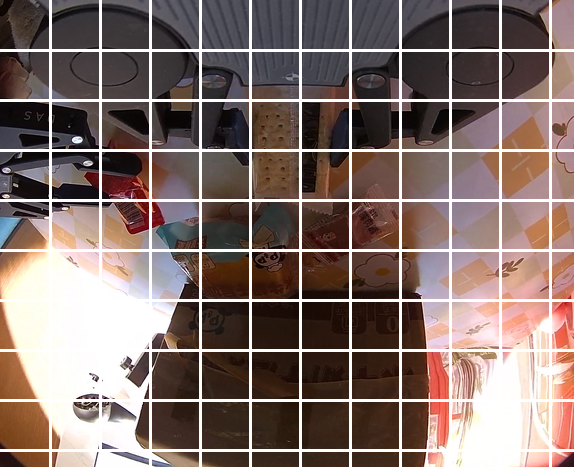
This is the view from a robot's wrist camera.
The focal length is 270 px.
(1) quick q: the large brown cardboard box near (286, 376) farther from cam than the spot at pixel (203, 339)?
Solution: Nope.
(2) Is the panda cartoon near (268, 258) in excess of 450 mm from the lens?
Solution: Nope.
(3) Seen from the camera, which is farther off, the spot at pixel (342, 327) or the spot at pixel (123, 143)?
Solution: I think the spot at pixel (342, 327).
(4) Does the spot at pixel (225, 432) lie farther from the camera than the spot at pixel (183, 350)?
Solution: Nope.
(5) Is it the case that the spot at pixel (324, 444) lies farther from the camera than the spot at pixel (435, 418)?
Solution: Nope.
